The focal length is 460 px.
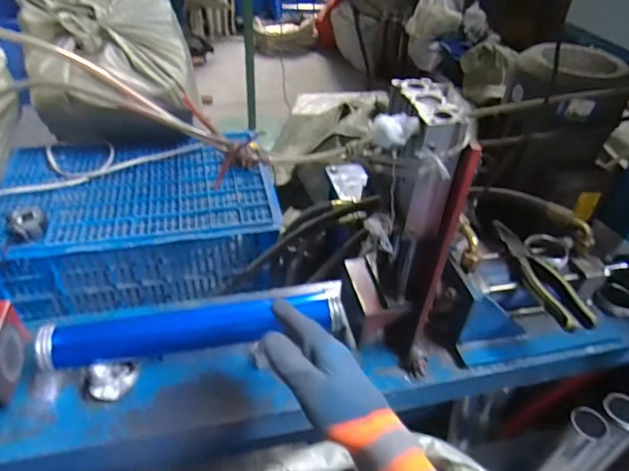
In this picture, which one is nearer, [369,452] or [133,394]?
[369,452]

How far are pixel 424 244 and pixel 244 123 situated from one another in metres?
1.65

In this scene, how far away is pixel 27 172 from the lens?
1.07m

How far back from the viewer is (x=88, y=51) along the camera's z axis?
101.3cm

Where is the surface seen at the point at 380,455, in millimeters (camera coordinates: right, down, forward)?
(51, 169, 351)

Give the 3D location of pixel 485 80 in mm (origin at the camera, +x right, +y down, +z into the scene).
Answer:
(482, -439, 1290)

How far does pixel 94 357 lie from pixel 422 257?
15.72 inches

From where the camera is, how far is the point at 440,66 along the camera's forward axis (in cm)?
178.3

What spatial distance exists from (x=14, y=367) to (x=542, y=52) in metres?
0.87

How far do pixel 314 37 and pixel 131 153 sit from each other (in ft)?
5.88

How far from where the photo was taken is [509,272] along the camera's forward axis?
62.8 centimetres

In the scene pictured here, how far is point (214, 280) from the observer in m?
1.04

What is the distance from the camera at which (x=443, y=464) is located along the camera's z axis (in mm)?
579

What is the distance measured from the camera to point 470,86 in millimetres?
1313

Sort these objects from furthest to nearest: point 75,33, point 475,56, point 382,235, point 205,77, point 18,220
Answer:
point 205,77 → point 475,56 → point 75,33 → point 18,220 → point 382,235

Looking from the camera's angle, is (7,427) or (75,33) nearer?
(7,427)

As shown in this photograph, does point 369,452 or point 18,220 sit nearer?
point 369,452

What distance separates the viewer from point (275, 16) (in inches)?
106.14

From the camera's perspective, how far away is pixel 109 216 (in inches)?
38.40

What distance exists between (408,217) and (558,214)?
0.960 feet

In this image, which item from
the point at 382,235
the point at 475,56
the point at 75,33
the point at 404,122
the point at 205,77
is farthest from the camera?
the point at 205,77

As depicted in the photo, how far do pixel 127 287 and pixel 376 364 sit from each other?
2.059ft

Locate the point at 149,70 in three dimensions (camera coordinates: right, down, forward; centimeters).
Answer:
(-36.9, -36.9, 101.8)
